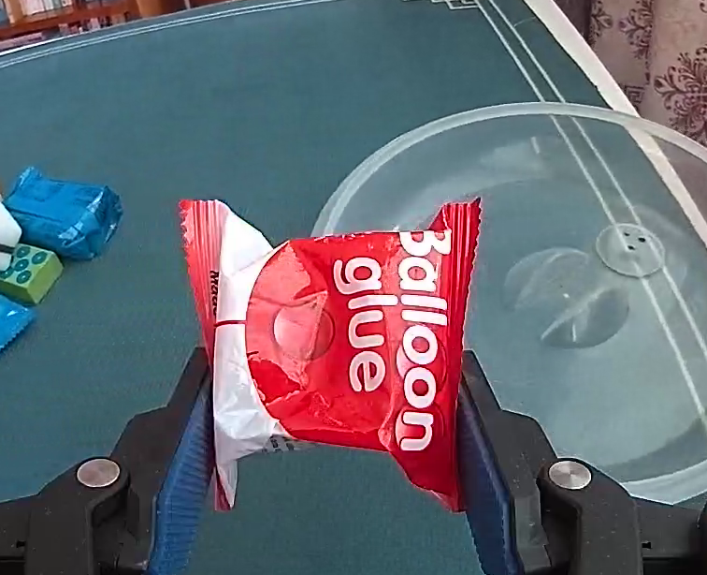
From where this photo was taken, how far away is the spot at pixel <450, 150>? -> 29.9 centimeters
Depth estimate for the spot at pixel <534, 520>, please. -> 7.3 centimeters
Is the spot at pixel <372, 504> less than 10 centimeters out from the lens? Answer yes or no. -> No
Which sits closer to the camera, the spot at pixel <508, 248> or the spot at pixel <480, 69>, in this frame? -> The spot at pixel <508, 248>
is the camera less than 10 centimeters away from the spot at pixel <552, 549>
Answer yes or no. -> Yes
